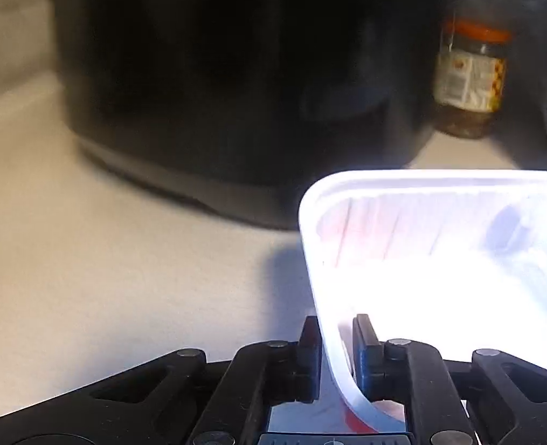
Input: What depth does the camera see the surface at (347, 253) at? (Unit: centimetres) A rough figure will do.
Output: 21 cm.
Input: Could you estimate how far the surface at (270, 156) is from the camera? (Unit: centimetres) A rough figure will do.
Output: 23 cm.
Input: How far does the camera sit from the surface at (452, 232)? (Unit: centimetres) A rough figure will do.
Output: 21 cm.
Input: please estimate depth for the surface at (423, 228)
(Unit: centimetres) A rough figure will do.
Output: 21 cm.
Input: What distance is the surface at (228, 47) from the camera at? (Unit: centimetres) A rough figure will do.
Output: 20 cm.
Input: What distance is the surface at (179, 346) from the camera at? (Unit: centimetres) A rough figure will do.
Output: 20 cm.
Input: the camera and the surface at (417, 53) more than 10 cm apart?
Output: Yes.
